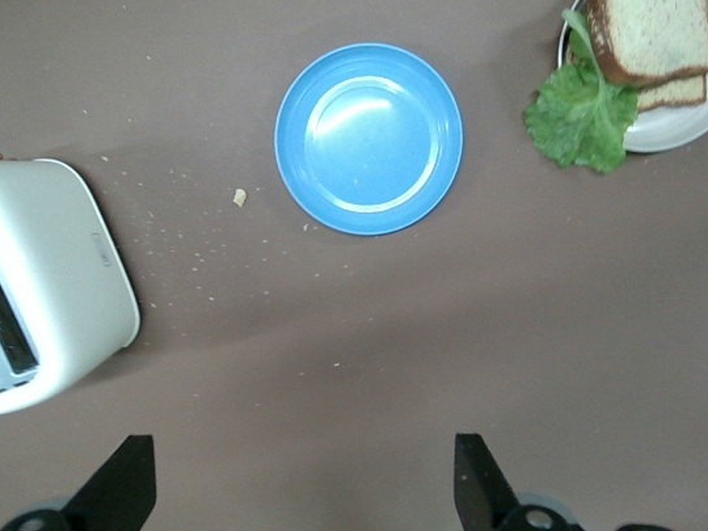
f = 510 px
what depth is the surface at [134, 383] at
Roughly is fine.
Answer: 609mm
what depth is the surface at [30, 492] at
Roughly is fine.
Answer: 637mm
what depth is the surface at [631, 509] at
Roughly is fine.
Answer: 650mm
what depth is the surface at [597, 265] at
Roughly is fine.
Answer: 588mm
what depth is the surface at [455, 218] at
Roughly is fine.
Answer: 575mm
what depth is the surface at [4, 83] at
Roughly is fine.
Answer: 538mm
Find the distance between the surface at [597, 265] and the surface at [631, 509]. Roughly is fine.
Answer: 319mm
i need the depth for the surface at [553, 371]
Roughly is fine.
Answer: 612mm
